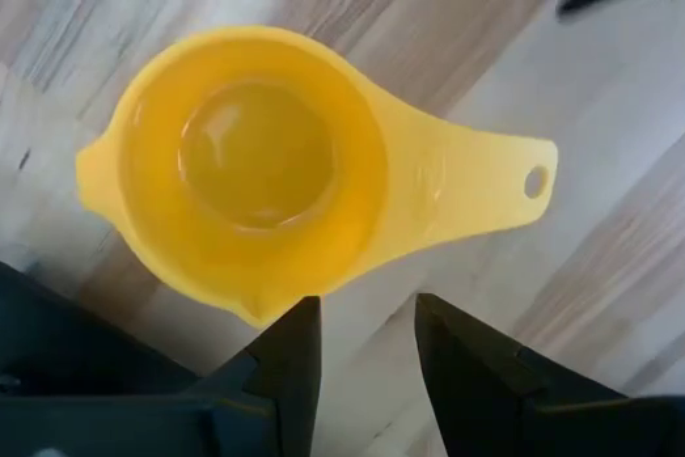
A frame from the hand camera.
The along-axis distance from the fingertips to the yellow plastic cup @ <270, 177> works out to 0.06 m.
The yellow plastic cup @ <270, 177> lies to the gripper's left.
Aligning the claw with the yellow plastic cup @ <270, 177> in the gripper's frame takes 0.03 m left and 0.02 m up.
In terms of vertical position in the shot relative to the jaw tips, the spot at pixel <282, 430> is further down.
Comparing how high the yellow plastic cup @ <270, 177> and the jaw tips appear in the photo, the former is higher.
